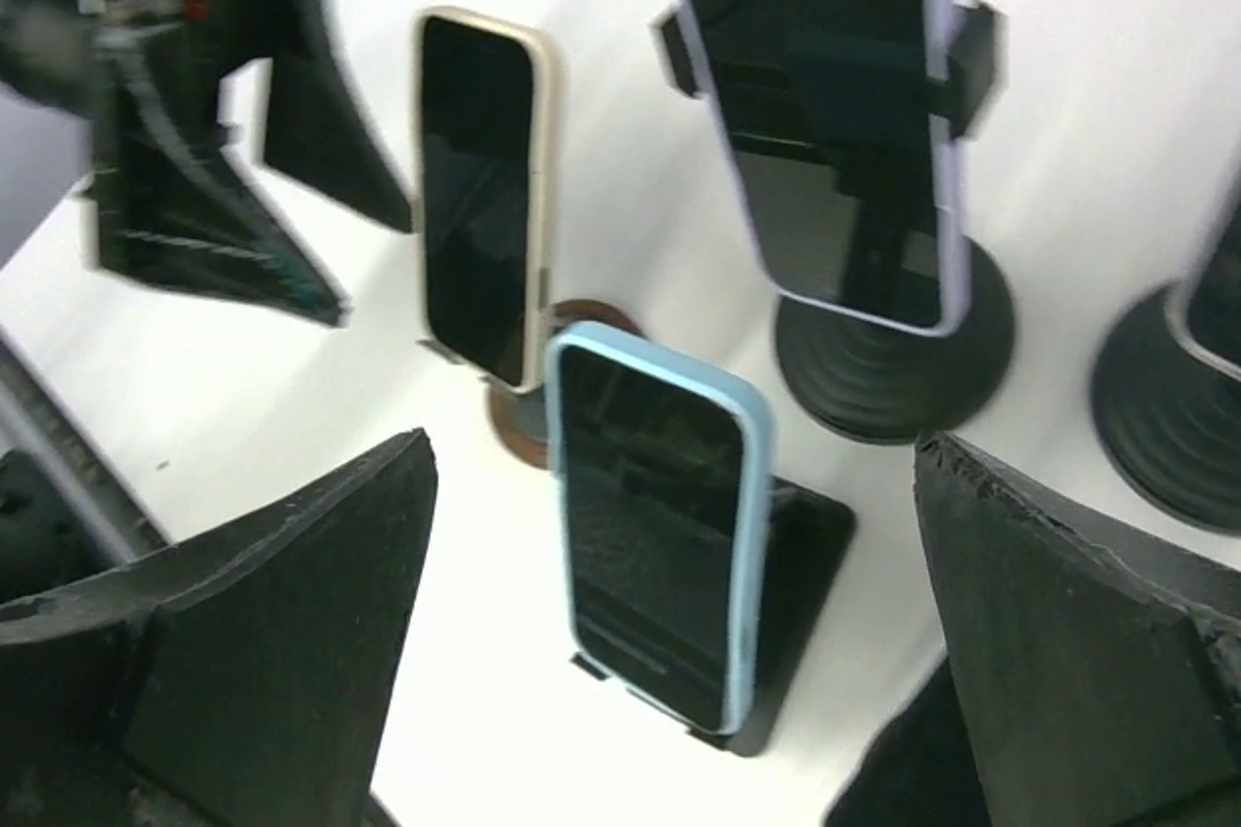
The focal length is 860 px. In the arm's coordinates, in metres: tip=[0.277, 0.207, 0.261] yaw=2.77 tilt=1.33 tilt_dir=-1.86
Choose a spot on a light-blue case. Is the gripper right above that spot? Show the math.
Light-blue case: at (594, 337)
Going straight down, the gripper lands at: (858, 622)
Gap right in the image ≈ -0.048 m
Gap up in the image ≈ 0.061 m
Image right, in the arm's axes = (cos(yaw), sin(yaw)) = (cos(2.77), sin(2.77)) = (-0.932, 0.363)
Image up, in the arm's axes = (-sin(yaw), cos(yaw)) = (-0.363, -0.932)
Move = gap right × image right + gap up × image up = -0.048 × (-0.932, 0.363) + 0.061 × (-0.363, -0.932) = (0.023, -0.074) m
Goal = tip + move = (0.277, 0.207) + (0.023, -0.074) = (0.300, 0.133) m
Distance to move = √(0.023² + (-0.074)²) = 0.077 m
Lined up (within 0.02 m)? 0.077 ≥ 0.02, so no
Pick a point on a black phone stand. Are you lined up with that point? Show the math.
Black phone stand: at (811, 523)
Going straight down, the gripper lands at: (858, 622)
Gap right in the image ≈ -0.015 m
Gap up in the image ≈ 0.040 m
Image right, in the arm's axes = (cos(yaw), sin(yaw)) = (cos(2.77), sin(2.77)) = (-0.932, 0.363)
Image up, in the arm's axes = (-sin(yaw), cos(yaw)) = (-0.363, -0.932)
Move = gap right × image right + gap up × image up = -0.015 × (-0.932, 0.363) + 0.040 × (-0.363, -0.932) = (-0.001, -0.043) m
Goal = tip + move = (0.277, 0.207) + (-0.001, -0.043) = (0.276, 0.164) m
Distance to move = √((-0.001)² + (-0.043)²) = 0.043 m
Lined up (within 0.02 m)? 0.043 ≥ 0.02, so no
